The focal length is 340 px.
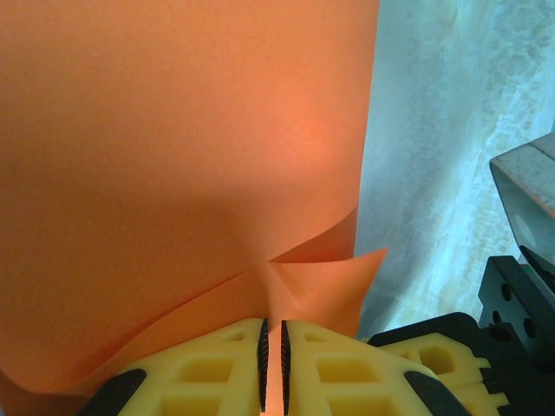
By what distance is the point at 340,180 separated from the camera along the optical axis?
0.11m

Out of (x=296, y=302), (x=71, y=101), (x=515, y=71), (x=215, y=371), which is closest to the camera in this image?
(x=71, y=101)

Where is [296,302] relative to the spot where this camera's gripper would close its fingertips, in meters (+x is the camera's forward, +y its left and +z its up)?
(0.009, -0.007, 0.007)

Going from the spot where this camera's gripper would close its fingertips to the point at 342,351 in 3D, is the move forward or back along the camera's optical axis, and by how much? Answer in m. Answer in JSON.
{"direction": "back", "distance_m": 0.022}

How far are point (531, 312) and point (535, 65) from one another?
0.845ft

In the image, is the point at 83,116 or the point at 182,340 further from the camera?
the point at 182,340

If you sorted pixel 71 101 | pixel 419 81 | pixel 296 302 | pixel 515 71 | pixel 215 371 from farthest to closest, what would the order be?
pixel 515 71, pixel 419 81, pixel 296 302, pixel 215 371, pixel 71 101

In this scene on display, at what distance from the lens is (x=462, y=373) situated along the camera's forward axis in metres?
0.10

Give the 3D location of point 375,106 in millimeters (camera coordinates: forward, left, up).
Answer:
(113, -35, 35)

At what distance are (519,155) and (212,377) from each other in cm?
9.0

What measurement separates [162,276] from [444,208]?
171 mm

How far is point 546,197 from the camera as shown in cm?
7.7

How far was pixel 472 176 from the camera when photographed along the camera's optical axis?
0.22 m

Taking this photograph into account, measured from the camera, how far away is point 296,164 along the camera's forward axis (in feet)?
0.29

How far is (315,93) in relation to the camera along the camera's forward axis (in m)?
0.09

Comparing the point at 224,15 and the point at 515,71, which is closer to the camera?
the point at 224,15

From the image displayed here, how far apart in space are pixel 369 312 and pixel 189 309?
10.0cm

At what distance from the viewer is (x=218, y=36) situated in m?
0.06

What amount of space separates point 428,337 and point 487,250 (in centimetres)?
24.5

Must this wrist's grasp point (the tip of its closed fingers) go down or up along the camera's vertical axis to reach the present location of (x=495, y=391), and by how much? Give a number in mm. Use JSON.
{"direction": "down", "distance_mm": 18}

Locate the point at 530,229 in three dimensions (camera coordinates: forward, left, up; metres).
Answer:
(0.093, -0.071, -0.005)

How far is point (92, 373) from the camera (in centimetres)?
6.2

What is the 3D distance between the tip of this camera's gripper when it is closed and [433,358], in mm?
63

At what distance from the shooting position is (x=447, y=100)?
0.513 feet

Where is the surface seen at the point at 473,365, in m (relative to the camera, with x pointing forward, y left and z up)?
(0.106, -0.064, -0.049)

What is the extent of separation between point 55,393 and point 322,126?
0.08m

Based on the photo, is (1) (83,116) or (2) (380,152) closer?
(1) (83,116)
